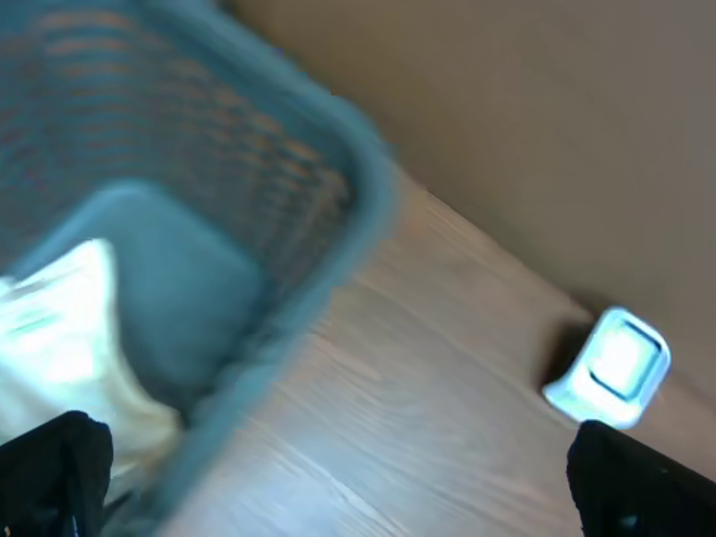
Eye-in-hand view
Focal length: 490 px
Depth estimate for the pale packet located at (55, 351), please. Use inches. ~16.8 in
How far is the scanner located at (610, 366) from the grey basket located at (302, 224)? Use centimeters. ~40.3 cm
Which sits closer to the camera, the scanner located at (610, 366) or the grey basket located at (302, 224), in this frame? the grey basket
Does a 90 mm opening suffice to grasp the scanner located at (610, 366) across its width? no
